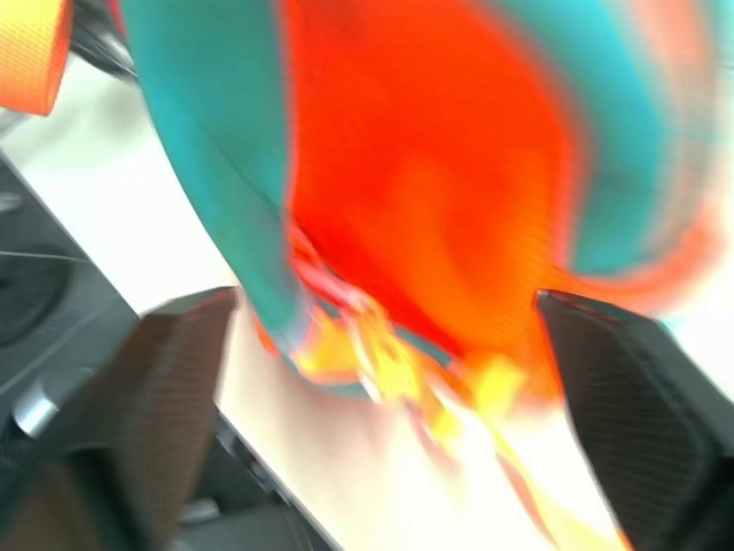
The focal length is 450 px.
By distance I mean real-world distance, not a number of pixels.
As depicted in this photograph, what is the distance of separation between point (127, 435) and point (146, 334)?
0.71 inches

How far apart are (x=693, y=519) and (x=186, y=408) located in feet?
0.249

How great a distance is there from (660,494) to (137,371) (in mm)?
78

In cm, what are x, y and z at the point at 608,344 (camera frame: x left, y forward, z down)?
(-3.9, 7.1, 1.1)

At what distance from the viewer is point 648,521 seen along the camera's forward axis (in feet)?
0.214

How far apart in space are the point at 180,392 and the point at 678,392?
0.074 metres

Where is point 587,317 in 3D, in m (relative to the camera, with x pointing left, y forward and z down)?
(-0.040, 0.078, 0.007)

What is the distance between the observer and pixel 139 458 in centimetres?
6.1

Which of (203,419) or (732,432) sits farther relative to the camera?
(203,419)

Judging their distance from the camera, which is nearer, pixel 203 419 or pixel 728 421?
pixel 728 421

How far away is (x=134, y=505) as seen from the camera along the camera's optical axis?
0.201 feet

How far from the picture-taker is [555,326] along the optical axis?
0.305 ft

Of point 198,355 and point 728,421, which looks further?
point 198,355

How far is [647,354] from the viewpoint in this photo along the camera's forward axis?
6.6cm

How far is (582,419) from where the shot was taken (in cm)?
8.5

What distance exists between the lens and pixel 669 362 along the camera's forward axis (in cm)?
6.5

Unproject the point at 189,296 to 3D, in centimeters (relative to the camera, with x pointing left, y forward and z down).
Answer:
(3.4, 8.9, 0.4)

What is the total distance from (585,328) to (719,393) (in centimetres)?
2.1

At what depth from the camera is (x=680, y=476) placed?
0.061 meters

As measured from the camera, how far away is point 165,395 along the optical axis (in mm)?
68

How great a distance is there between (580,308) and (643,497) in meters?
0.032
